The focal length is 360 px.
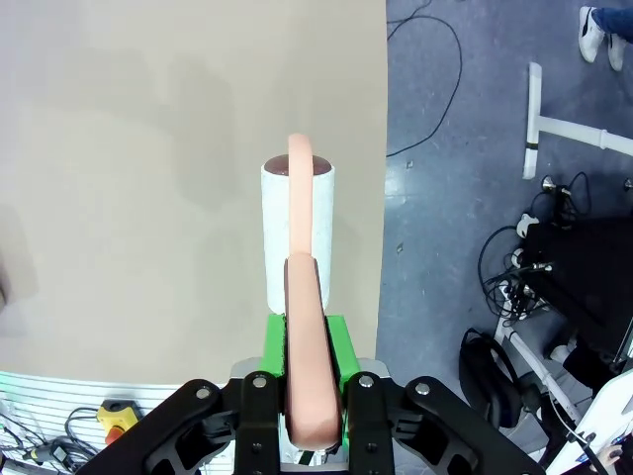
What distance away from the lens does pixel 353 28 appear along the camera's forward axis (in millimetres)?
310

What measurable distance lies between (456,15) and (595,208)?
1.29m

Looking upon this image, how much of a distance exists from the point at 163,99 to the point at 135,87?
0.110 ft

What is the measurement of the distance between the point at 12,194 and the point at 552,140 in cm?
187.9

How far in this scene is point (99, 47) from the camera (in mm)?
279

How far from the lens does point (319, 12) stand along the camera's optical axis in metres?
0.30

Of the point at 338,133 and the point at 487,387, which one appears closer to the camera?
the point at 338,133

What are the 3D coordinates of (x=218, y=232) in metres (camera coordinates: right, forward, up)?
(-0.106, 0.371, 0.013)

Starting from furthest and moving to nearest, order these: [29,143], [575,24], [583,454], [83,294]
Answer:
[575,24], [583,454], [83,294], [29,143]

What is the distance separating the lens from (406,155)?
135.4 centimetres

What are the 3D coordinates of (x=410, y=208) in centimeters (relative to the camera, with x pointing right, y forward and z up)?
(38.0, 143.6, 14.7)

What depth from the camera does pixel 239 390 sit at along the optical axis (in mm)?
105

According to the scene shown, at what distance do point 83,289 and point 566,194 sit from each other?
1845 mm

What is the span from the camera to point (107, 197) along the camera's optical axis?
0.34 metres

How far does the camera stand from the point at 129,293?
0.38m

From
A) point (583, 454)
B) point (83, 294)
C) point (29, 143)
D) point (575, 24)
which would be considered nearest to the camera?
point (29, 143)

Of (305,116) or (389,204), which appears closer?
(305,116)

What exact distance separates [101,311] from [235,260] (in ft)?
0.63

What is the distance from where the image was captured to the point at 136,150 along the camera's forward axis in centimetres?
32.7

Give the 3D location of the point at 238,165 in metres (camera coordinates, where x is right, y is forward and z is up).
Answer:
(-0.079, 0.349, 0.078)

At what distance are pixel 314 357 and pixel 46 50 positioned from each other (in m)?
0.41

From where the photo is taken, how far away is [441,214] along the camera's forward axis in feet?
4.80
